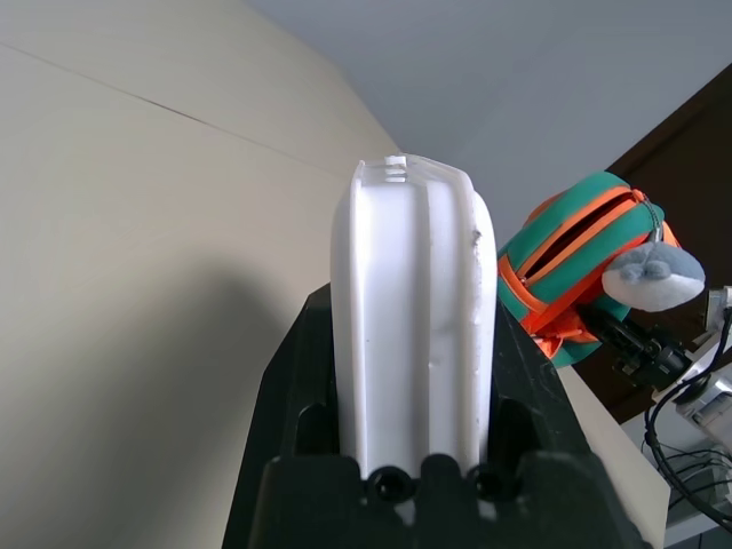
The case at (412,286) — depth? Answer in a sentence.
Answer:
From where the picture was taken, the case at (412,286) is about 0.078 m away.
What distance separates the spot at (371,239) from the camera? Answer in a sentence.
Answer:
Judging by eye, the spot at (371,239) is 0.078 m from the camera.
Which has more distance from the camera: the spot at (558,345) or the spot at (532,428)? Answer in a sentence.
Answer:
Depth comparison of the spot at (532,428) and the spot at (558,345): the farther is the spot at (558,345).
How far is the case at (412,286) away from the spot at (458,191)? Answer in a sentence.
Answer:
The distance from the case at (412,286) to the spot at (458,191) is 0.019 m.
